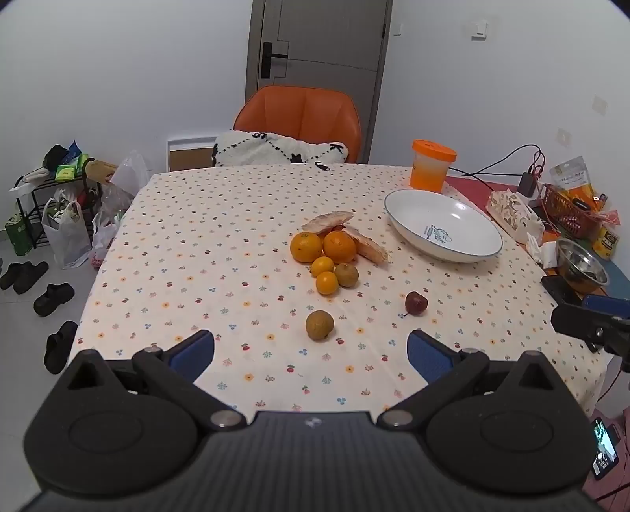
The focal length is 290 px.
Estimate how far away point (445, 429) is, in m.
0.051
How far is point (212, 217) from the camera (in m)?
0.423
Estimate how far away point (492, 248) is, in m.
0.391
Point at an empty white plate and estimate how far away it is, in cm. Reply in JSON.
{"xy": [443, 225], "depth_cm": 47.0}
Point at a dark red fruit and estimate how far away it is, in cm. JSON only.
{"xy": [416, 302], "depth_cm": 29.7}
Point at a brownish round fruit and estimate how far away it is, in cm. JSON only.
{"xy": [347, 274], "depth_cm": 32.1}
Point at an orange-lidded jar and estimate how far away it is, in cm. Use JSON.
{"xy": [431, 169], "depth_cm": 56.5}
